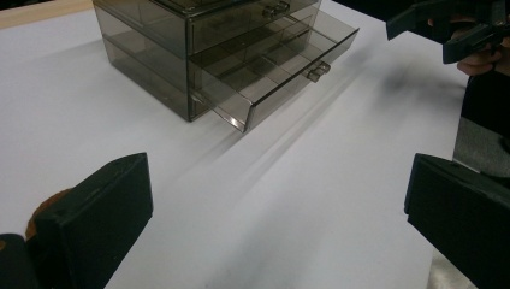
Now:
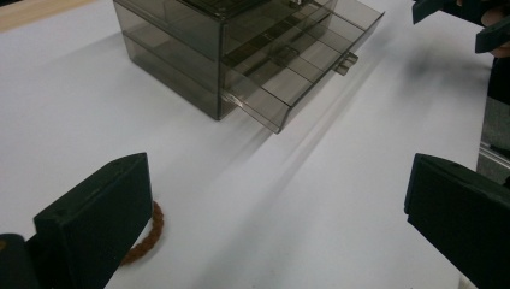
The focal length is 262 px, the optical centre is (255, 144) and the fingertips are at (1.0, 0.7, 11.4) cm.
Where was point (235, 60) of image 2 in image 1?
[205, 61]
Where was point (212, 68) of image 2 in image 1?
[181, 66]
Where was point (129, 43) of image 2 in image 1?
[109, 47]
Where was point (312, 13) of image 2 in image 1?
[288, 27]
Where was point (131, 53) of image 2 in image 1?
[111, 57]
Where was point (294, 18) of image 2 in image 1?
[269, 30]
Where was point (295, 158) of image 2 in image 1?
[264, 161]
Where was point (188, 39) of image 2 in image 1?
[160, 39]
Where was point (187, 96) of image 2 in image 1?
[161, 99]
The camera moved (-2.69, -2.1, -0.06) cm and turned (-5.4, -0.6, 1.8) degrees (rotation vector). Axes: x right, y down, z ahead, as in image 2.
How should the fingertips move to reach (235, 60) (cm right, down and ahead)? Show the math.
Match in image 1: (205, 61)
Lens distortion: small
Corrected for the turn = (205, 61) rotated by (5.4, 0.6, -1.8) degrees = (203, 35)
Disparity in x = 203 − 235 = -32 px
Pixels from centre = 203 − 255 = -52 px
Depth = (focal length × move right − pixels from centre × move ahead) / disparity = (262 × (-2.69) − (-52) × (-0.06)) / (-32) = (-704.78 − 3.12) / (-32) = -707.9 / (-32) = 22.1 cm
Right of the camera = (x − centre x) × depth / focal length = (235 − 255) × 22.1 / 262 = -1.7 cm
Down from the camera = (y − centre y) × depth / focal length = (60 − 144) × 22.1 / 262 = -7.1 cm
From the fingertips = (right, down, depth) − fingertips = (-1.7, -7.1, 22.1) − (1.0, 0.7, 11.4) = (-2.7, -7.8, 10.7) cm
Between the fingers? no
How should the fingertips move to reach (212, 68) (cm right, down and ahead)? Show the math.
Match in image 1: (181, 66)
Lens distortion: small
Corrected for the turn = (181, 66) rotated by (5.4, 0.6, -1.8) degrees = (179, 41)
Disparity in x = 179 − 212 = -33 px
Pixels from centre = 179 − 255 = -76 px
Depth = (focal length × move right − pixels from centre × move ahead) / disparity = (262 × (-2.69) − (-76) × (-0.06)) / (-33) = (-704.78 − 4.56) / (-33) = -709.34 / (-33) = 21.5 cm
Right of the camera = (x − centre x) × depth / focal length = (212 − 255) × 21.5 / 262 = -3.5 cm
Down from the camera = (y − centre y) × depth / focal length = (68 − 144) × 21.5 / 262 = -6.2 cm
From the fingertips = (right, down, depth) − fingertips = (-3.5, -6.2, 21.5) − (1.0, 0.7, 11.4) = (-4.5, -6.9, 10.1) cm
Between the fingers? no
